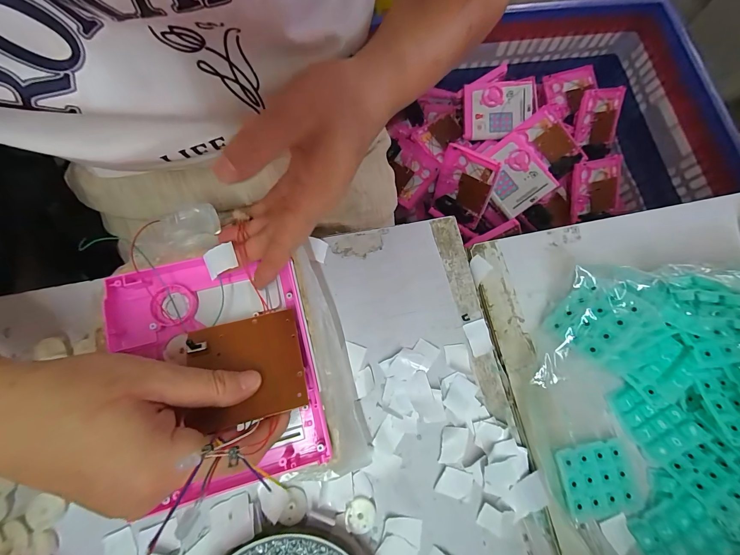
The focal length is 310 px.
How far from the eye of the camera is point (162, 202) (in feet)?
1.043

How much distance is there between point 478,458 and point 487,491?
2.4 centimetres

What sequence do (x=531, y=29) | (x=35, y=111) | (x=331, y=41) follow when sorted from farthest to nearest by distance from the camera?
(x=531, y=29) → (x=331, y=41) → (x=35, y=111)

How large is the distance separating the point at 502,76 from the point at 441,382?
818 millimetres

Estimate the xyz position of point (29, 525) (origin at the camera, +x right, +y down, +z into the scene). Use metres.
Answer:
(-0.241, 0.176, 0.222)

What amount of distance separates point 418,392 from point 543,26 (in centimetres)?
102.3

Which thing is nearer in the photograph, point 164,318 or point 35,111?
point 35,111

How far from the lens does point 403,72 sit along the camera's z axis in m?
0.200

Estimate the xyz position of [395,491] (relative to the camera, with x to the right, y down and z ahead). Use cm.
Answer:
(2.1, 17.0, 24.8)

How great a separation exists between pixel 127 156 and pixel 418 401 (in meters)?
0.273

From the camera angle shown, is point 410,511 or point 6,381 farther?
point 410,511

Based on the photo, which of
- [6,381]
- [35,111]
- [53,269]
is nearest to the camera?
[6,381]

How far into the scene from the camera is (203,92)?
0.614 feet

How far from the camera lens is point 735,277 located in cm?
23.4

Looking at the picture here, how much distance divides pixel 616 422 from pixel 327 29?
0.365m

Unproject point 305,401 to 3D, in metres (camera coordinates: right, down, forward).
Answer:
(-0.041, 0.079, 0.199)

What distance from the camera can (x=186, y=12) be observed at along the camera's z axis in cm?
14.9

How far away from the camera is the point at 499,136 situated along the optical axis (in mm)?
742

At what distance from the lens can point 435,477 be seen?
25.1cm

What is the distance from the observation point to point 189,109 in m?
0.188

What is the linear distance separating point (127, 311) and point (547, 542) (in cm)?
36.8

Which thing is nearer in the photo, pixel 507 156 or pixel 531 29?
pixel 507 156

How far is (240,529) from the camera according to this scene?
0.742 ft
